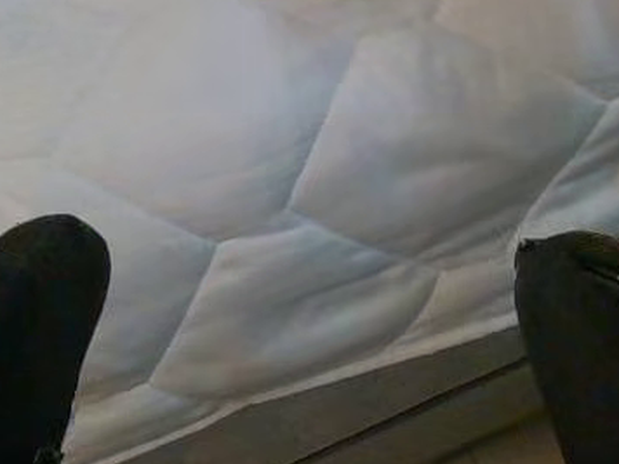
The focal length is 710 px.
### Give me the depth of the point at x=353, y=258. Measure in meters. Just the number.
0.329

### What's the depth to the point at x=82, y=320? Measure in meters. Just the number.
0.093

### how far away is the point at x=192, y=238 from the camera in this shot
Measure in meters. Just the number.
0.311

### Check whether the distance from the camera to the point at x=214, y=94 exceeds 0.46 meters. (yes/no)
no

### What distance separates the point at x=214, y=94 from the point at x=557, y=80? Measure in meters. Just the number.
0.150

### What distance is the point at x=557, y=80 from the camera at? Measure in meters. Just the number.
0.318

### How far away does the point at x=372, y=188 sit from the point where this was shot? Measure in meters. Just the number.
0.317

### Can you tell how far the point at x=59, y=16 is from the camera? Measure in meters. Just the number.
0.347

